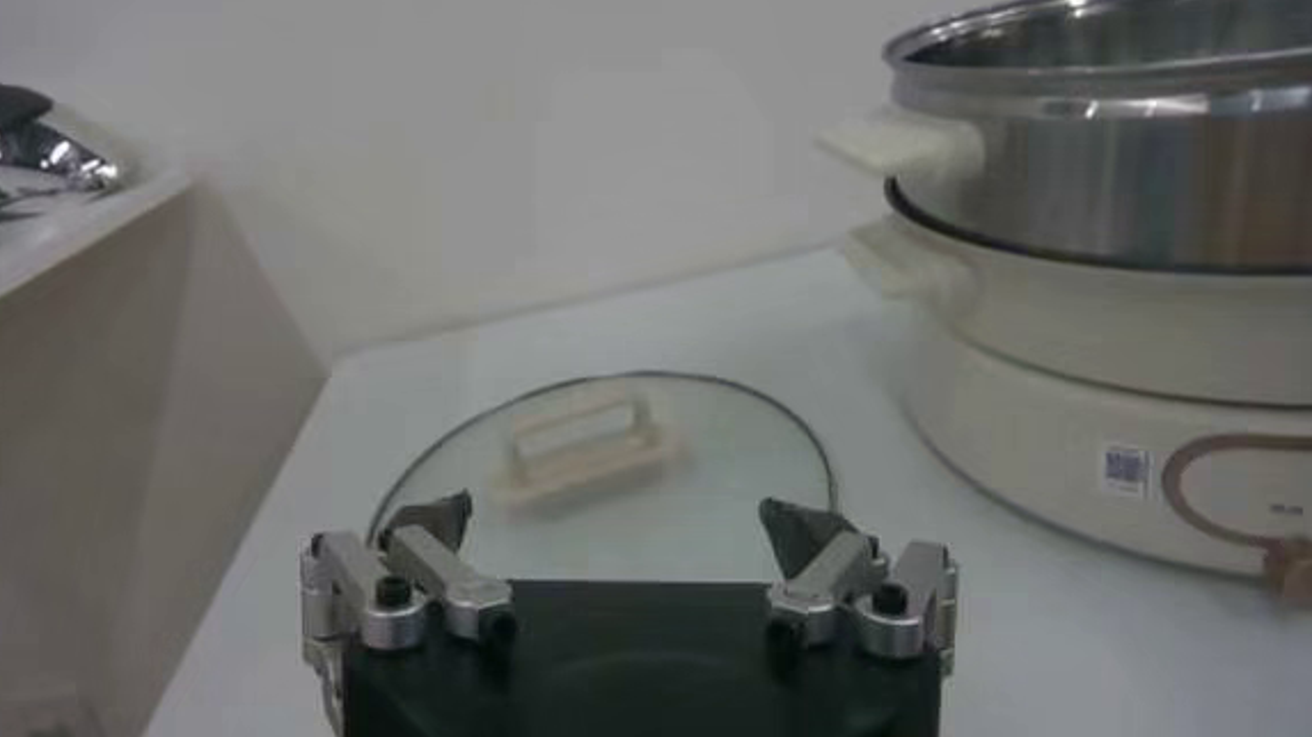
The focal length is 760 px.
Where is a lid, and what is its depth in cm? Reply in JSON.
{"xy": [617, 470], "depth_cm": 44.4}
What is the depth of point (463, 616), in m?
0.144
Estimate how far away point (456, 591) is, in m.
0.149
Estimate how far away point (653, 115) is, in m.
0.660
